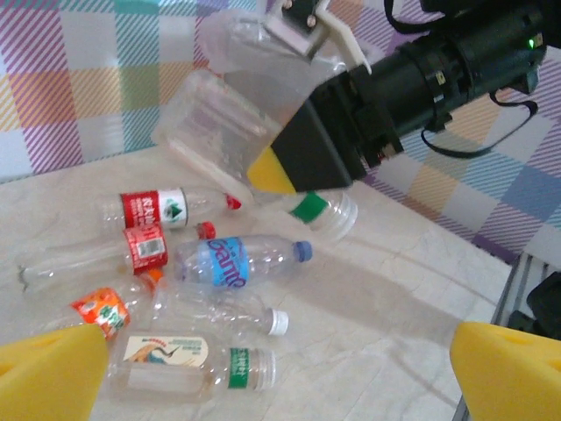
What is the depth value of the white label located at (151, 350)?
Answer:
about 33 cm
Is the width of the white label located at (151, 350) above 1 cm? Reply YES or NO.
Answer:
YES
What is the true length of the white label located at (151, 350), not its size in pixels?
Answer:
about 8 cm
